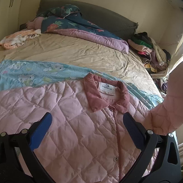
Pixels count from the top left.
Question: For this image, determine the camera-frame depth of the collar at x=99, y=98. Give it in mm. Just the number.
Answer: 351

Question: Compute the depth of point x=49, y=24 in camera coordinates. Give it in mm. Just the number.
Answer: 734

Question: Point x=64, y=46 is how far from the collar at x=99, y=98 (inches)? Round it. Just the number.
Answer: 22

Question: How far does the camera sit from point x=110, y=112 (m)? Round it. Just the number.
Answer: 0.33

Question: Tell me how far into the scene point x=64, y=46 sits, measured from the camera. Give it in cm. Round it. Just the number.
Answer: 64

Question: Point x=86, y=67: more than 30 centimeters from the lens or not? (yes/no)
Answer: Yes

